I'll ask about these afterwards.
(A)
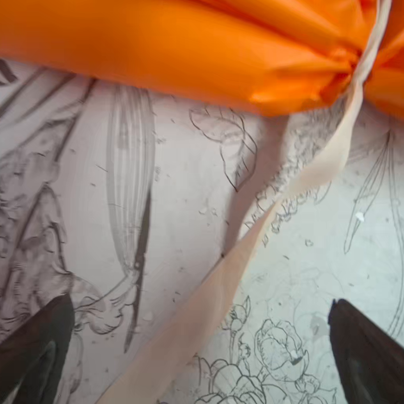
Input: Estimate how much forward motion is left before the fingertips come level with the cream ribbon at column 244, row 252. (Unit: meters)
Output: 0.067
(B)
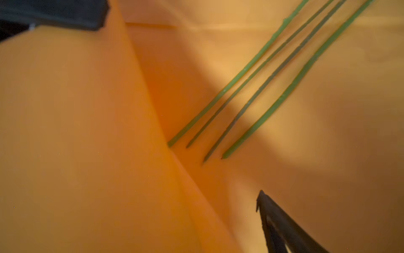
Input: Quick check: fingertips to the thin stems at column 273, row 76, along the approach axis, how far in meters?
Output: 0.099
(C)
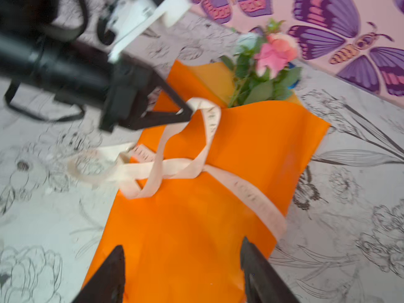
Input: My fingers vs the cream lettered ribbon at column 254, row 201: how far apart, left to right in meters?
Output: right: 0.093
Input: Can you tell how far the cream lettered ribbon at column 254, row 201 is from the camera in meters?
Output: 0.263
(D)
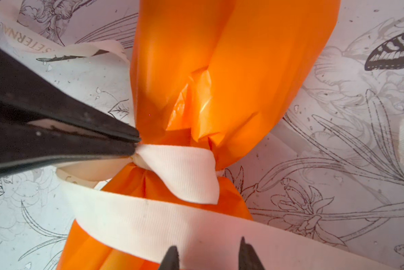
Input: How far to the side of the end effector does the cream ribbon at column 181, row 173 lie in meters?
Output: left: 0.012
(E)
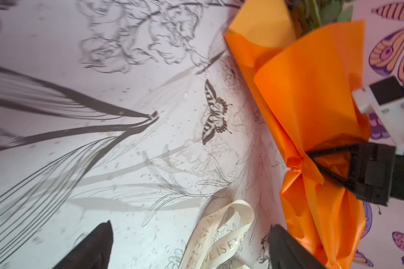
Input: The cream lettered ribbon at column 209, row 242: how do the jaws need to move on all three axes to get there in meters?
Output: right: 0.028, down: 0.135, forward: 0.086
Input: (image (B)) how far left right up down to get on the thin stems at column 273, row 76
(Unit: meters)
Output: right: 0.085, up: 0.060
